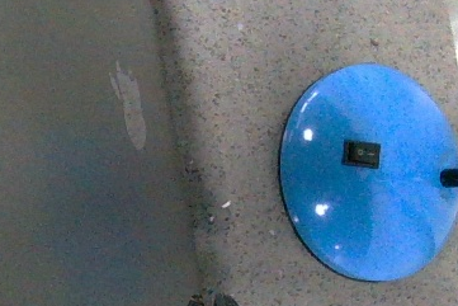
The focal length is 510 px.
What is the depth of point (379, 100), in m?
0.315
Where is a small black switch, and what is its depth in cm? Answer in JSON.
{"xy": [363, 154], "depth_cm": 28.6}
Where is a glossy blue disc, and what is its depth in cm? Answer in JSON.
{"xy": [374, 224], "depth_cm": 30.5}
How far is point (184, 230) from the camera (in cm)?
26.2
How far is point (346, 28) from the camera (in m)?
0.335
